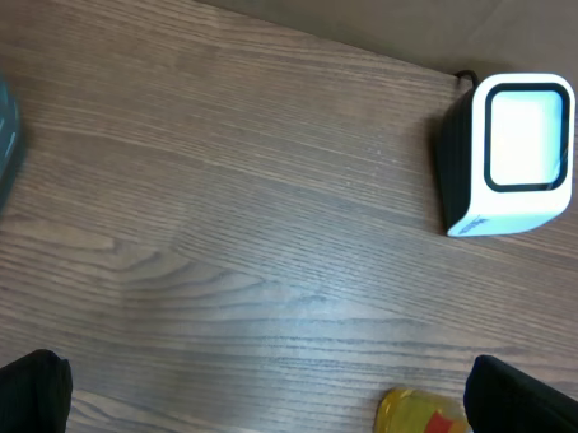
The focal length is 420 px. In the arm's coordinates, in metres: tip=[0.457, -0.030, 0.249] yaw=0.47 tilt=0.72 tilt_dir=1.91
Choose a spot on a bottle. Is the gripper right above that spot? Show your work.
Bottle: at (422, 431)
Spot straight below the gripper: (222, 349)
Gap right in the picture ≈ 0.133 m
Gap up in the picture ≈ -0.050 m
Picture right, in the arm's axes = (cos(yaw), sin(yaw)) = (cos(0.47), sin(0.47)) = (0.892, 0.453)
Picture up, in the arm's axes = (-sin(yaw), cos(yaw)) = (-0.453, 0.892)
Move = gap right × picture right + gap up × picture up = 0.133 × (0.892, 0.453) + (-0.050) × (-0.453, 0.892) = (0.141, 0.016) m
New position = tip + move = (0.457, -0.030) + (0.141, 0.016) = (0.598, -0.014) m
Length of the move = √(0.141² + 0.016²) = 0.142 m
Lined up (within 0.02 m)? 0.142 ≥ 0.02, so no
